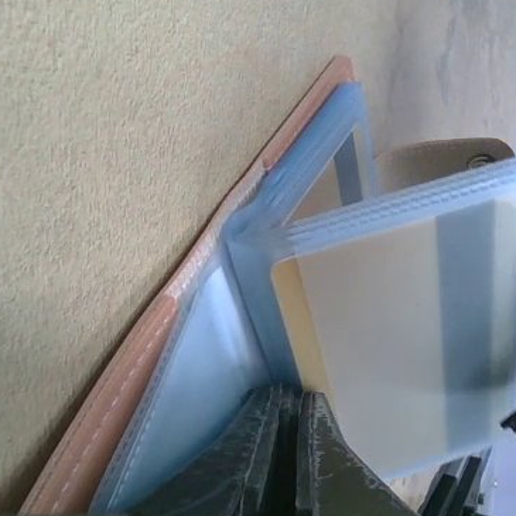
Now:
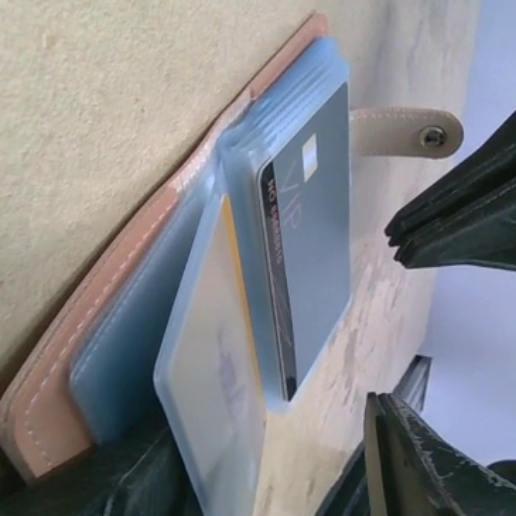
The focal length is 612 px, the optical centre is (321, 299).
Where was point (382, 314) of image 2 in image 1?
hidden
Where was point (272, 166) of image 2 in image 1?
moved
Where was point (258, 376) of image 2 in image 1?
out of view
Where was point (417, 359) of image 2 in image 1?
hidden
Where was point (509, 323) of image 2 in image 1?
out of view
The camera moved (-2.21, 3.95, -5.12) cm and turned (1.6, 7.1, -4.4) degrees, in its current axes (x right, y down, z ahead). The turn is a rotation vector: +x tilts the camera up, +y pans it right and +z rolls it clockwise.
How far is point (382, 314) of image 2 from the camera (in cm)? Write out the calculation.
Match in image 1: hidden, so can't triangulate
Estimated depth ≈ 41.3 cm
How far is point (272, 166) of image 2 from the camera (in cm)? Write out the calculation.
Match in image 1: it moved, so can't triangulate
Estimated depth ≈ 14.4 cm
